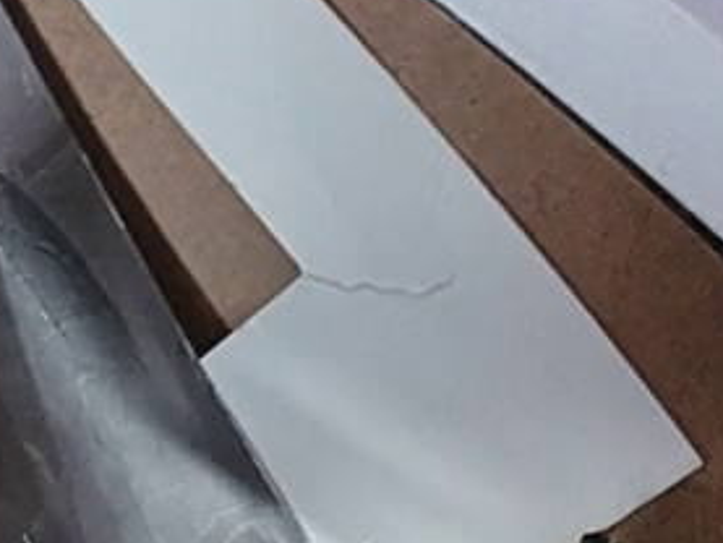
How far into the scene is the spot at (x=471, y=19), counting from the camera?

3.5 in

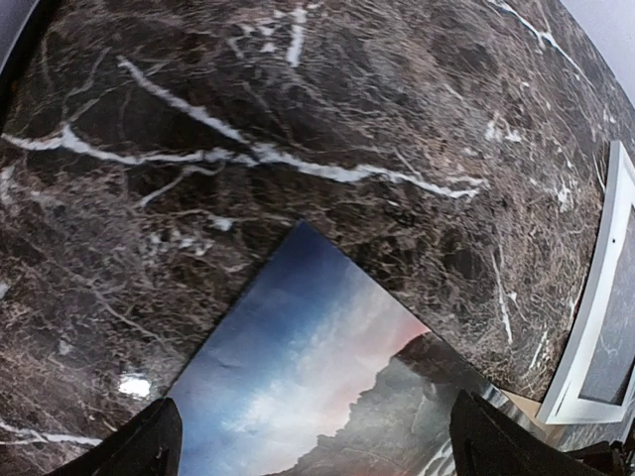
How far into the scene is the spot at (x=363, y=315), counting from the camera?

7.3 in

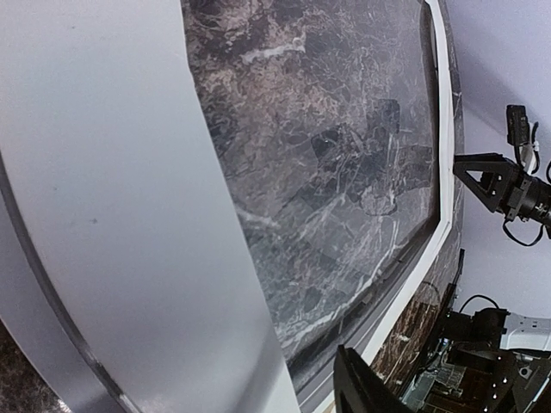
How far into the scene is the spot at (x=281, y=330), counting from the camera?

5.8 in

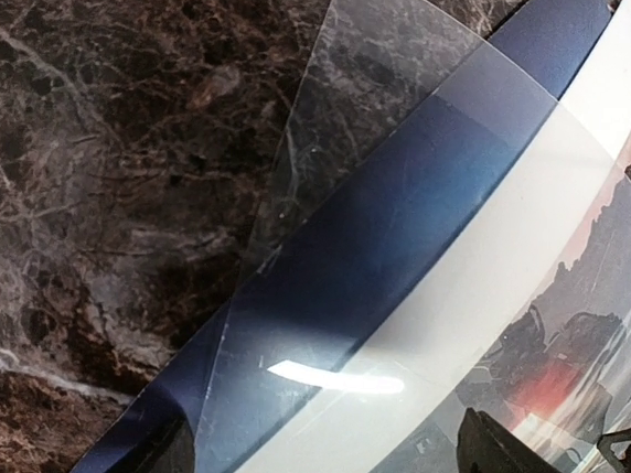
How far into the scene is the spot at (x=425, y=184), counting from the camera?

3.8 in

